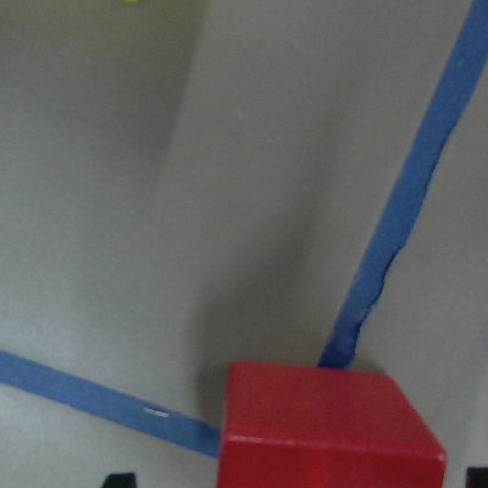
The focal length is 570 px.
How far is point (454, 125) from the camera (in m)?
0.155
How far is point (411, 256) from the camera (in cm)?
16.2
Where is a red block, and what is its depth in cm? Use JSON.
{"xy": [331, 469], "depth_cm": 12.2}
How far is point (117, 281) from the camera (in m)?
0.163
